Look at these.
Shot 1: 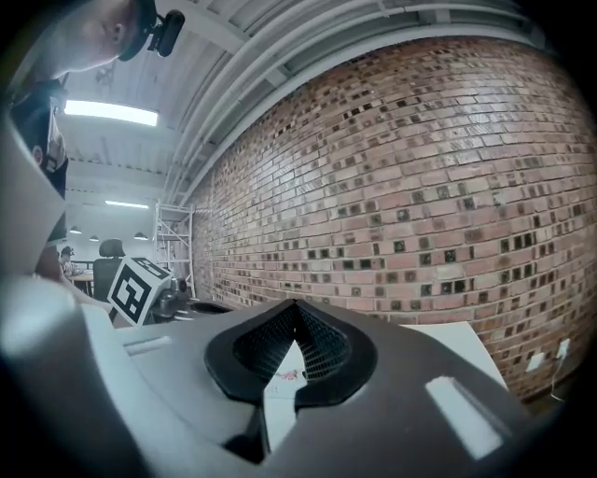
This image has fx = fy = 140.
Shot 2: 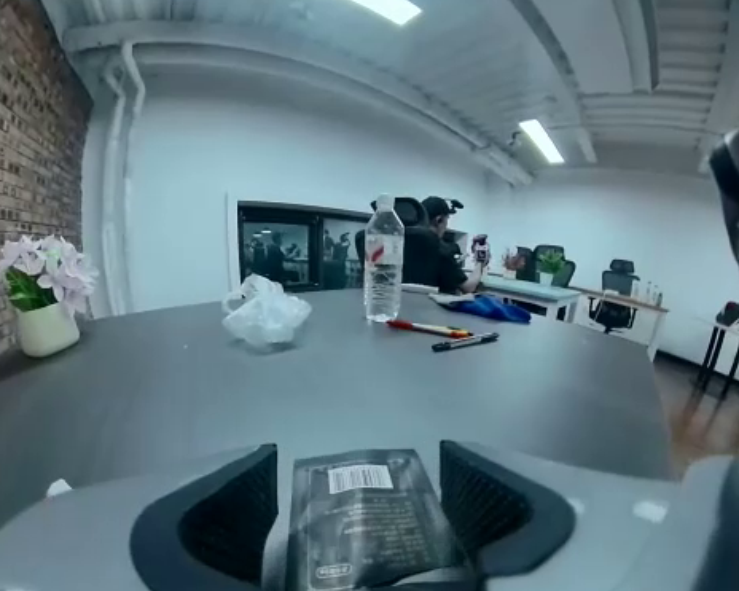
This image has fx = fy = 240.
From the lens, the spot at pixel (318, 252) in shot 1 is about 0.7 meters away.
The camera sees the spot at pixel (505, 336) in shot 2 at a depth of 0.4 meters.
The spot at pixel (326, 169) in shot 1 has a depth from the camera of 0.7 meters.
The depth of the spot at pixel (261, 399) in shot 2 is 0.2 meters.
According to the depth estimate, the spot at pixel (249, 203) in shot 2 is 2.0 meters from the camera.
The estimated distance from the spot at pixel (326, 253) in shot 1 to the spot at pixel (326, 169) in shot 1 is 0.4 meters.
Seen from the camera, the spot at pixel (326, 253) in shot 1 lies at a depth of 0.7 meters.
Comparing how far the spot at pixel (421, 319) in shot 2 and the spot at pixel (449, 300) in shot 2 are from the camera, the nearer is the spot at pixel (421, 319) in shot 2.
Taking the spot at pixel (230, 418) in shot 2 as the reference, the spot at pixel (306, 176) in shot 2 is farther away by 2.1 meters.
